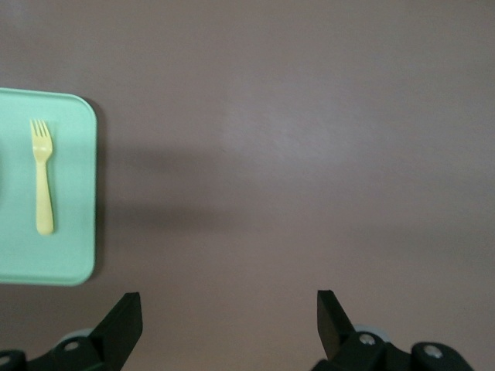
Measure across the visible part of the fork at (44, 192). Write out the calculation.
Real span ~ 15.9 cm
Edges: (40, 119), (47, 234)
Span in the image = sqrt((47 - 40)**2 + (234 - 119)**2) = 115 px
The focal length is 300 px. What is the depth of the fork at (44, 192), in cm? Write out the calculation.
Distance from the camera = focal length * real span / span in the image = 300 * 15.9 / 115 = 41.5 cm
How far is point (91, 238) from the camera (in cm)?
42.4
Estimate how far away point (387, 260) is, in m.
0.460
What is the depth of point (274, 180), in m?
0.432
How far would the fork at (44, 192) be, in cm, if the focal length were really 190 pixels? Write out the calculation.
Distance from the camera = focal length * real span / span in the image = 190 * 15.9 / 115 = 26.3 cm
